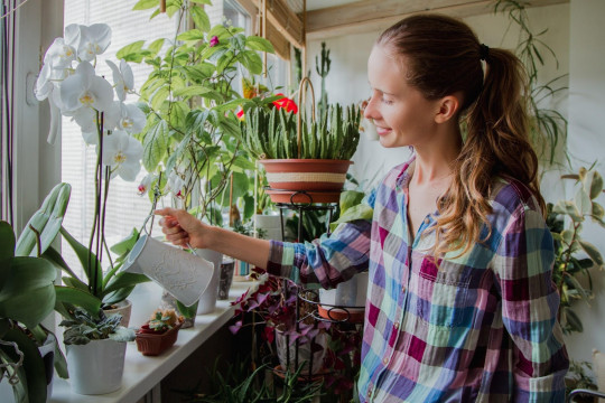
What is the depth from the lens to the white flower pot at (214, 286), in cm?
129.8
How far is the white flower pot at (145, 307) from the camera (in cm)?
129.0
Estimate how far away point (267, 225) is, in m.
1.860
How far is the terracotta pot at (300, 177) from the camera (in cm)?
110.1
